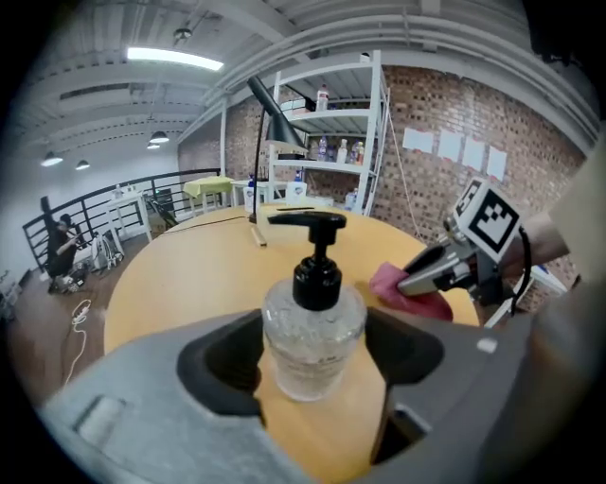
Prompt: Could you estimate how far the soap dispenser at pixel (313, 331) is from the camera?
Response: 9.0 cm

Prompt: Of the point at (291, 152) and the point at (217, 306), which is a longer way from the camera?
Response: The point at (291, 152)

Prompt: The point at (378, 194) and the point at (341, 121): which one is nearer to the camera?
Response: The point at (341, 121)

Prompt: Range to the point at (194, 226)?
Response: 42.9 cm

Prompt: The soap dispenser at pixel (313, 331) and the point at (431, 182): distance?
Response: 161.9 cm

